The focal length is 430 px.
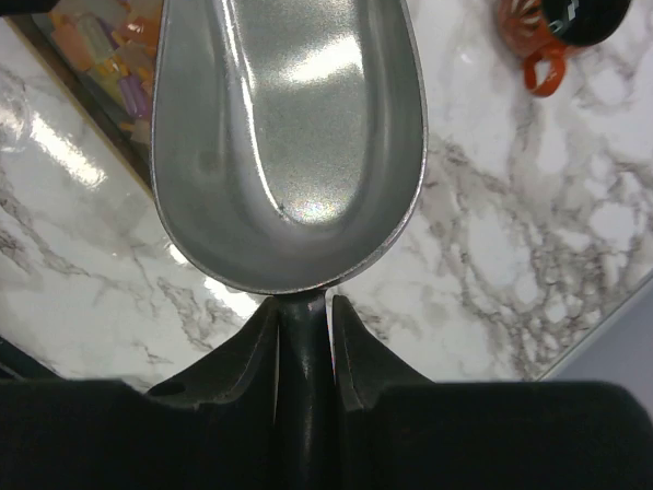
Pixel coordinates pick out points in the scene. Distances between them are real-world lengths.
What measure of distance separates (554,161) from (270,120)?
0.321 metres

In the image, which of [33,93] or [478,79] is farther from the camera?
[478,79]

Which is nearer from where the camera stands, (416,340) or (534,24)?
(534,24)

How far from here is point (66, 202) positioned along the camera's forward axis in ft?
1.023

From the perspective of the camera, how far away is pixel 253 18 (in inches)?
5.47

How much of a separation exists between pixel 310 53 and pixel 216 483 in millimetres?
130

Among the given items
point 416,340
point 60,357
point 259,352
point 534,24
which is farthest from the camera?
point 416,340

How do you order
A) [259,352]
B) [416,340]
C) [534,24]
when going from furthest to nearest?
[416,340]
[534,24]
[259,352]

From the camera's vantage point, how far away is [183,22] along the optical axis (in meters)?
0.132

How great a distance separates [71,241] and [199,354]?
133 mm

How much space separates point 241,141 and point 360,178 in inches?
1.61

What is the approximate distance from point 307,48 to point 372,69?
0.022 m

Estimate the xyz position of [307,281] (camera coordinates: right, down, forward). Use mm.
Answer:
(-5, 10, 115)

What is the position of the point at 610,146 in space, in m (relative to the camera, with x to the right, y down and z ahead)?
(0.255, -0.089, 0.382)

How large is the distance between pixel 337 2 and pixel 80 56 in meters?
0.227

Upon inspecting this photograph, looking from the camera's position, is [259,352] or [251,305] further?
[251,305]

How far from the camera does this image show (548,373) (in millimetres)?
433

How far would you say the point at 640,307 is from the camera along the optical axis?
0.434 meters

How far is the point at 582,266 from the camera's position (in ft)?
1.338

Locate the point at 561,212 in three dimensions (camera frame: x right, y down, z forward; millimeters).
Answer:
(214, -29, 389)

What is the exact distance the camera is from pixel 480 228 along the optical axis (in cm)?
37.8

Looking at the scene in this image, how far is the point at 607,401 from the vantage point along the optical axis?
1.39 inches

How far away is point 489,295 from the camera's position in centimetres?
39.6
